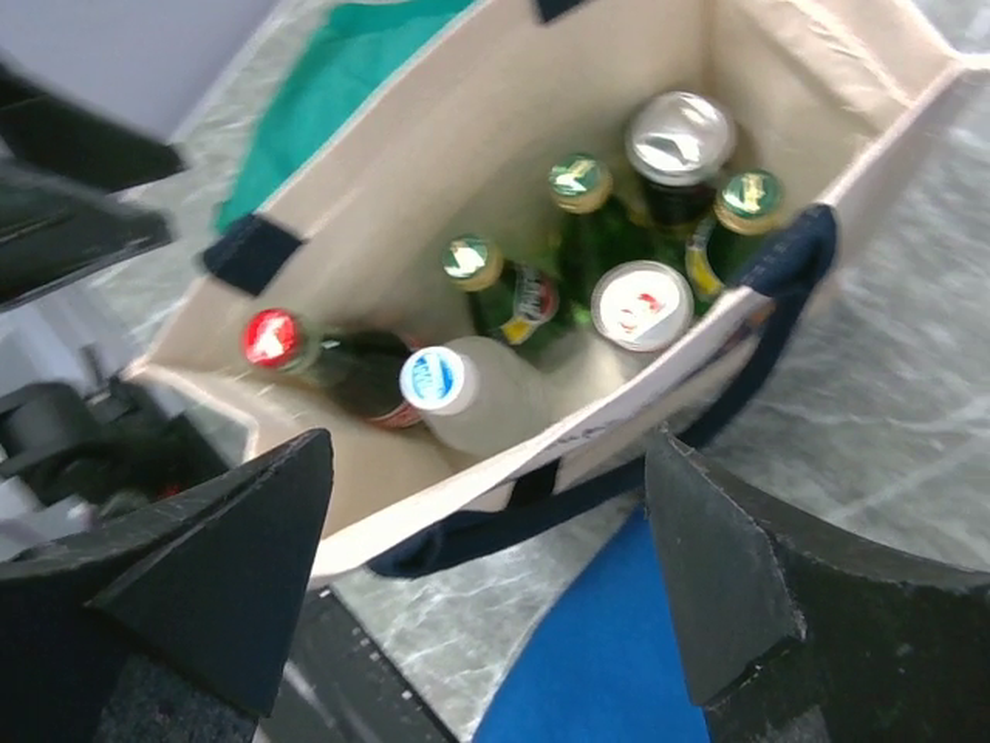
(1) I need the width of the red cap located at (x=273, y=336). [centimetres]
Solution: about 2.7 centimetres
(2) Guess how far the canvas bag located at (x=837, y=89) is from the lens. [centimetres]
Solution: about 25.1 centimetres
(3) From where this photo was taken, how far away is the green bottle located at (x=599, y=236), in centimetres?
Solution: about 34.8 centimetres
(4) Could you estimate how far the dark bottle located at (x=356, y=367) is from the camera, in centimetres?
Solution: about 31.8 centimetres
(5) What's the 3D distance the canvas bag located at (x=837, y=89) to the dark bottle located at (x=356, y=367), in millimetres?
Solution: about 255 millimetres
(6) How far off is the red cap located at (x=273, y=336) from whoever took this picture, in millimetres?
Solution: about 267 millimetres
